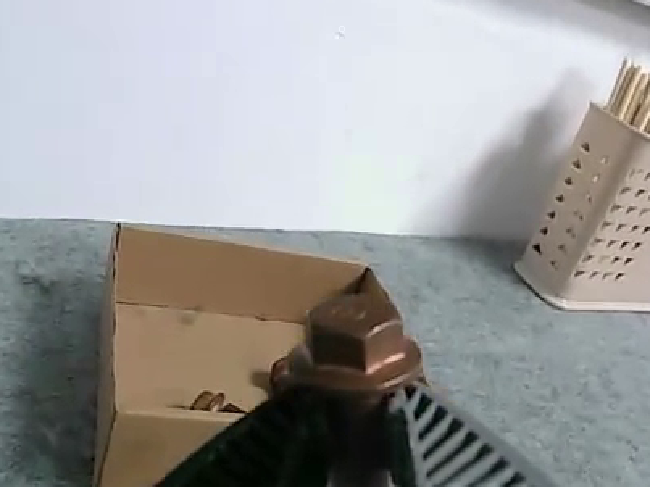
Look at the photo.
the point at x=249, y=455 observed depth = 4.3 inches
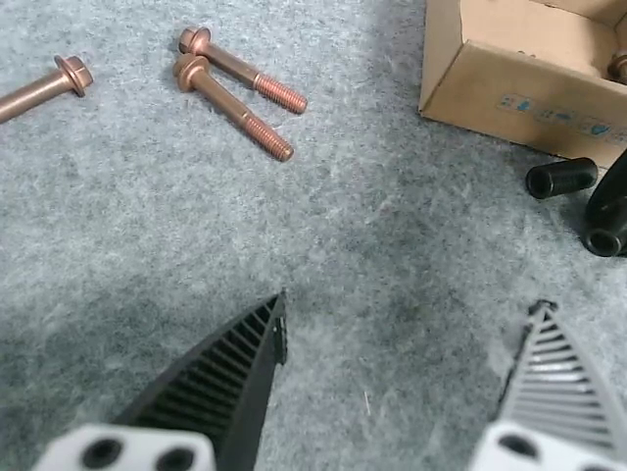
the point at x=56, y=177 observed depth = 7.9 inches
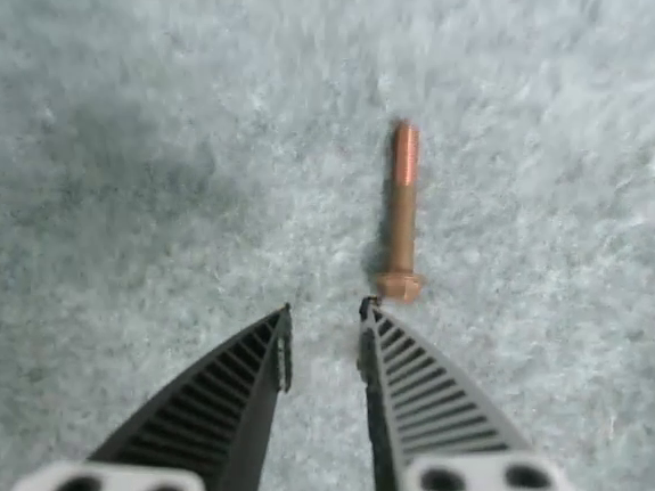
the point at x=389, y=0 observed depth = 9.1 inches
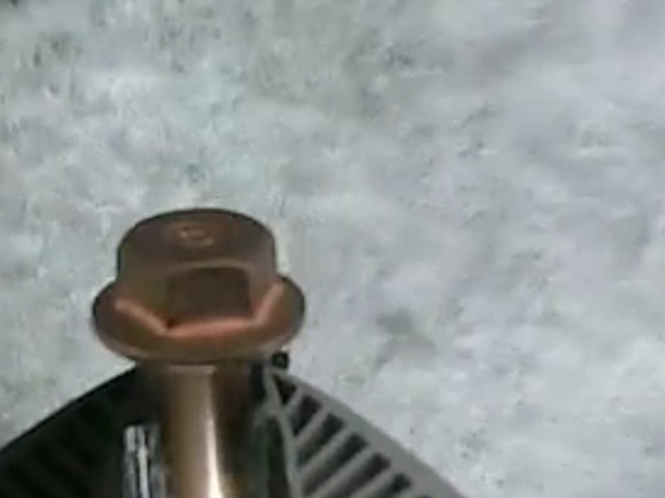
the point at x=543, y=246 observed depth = 7.4 inches
